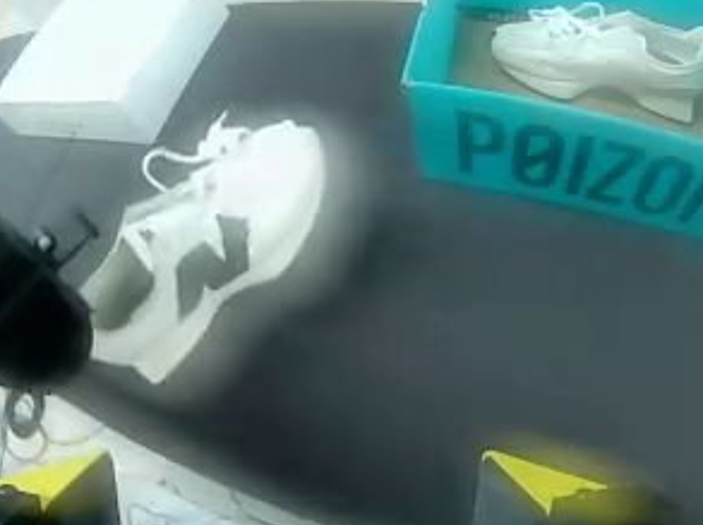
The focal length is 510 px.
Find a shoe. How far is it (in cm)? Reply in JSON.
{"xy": [219, 233], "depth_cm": 42.1}
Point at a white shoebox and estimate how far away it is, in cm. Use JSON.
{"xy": [104, 73], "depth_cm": 67.9}
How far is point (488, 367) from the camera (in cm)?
47.2
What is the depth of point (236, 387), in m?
0.54
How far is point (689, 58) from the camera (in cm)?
42.7
